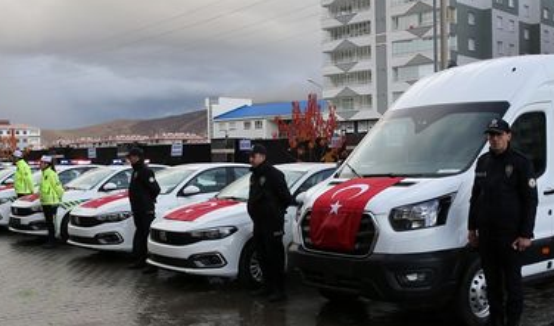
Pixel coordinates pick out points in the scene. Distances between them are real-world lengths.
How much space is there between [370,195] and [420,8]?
65.1 meters

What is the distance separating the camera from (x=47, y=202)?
39.7ft

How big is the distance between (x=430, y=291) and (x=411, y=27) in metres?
65.5

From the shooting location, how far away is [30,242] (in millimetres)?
13075

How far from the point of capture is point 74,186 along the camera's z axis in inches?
522

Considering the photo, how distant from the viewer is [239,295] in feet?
26.2

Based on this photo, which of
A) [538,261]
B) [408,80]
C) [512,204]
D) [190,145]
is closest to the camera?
[512,204]

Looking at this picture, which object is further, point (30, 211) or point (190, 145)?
point (190, 145)

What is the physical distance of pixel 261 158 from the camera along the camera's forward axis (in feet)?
25.3

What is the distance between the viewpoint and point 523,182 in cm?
555

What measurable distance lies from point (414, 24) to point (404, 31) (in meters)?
1.34

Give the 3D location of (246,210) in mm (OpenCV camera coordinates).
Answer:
(-375, 580, 8217)

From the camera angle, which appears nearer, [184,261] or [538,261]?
[538,261]

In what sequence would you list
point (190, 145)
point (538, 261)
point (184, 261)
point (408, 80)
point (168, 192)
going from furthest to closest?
point (408, 80) → point (190, 145) → point (168, 192) → point (184, 261) → point (538, 261)

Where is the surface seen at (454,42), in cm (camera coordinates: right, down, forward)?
(1750, -1194, 6707)

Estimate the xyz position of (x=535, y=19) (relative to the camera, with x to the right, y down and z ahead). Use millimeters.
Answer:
(30222, -16742, 79998)

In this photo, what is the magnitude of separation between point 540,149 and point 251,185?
3.08m

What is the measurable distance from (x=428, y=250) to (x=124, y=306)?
11.6ft

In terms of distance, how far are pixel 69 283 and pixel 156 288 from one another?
1.30 m

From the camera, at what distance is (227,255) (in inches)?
318

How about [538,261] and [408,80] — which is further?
[408,80]

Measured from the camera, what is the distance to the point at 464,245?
19.9ft

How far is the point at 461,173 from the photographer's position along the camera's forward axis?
6187 mm
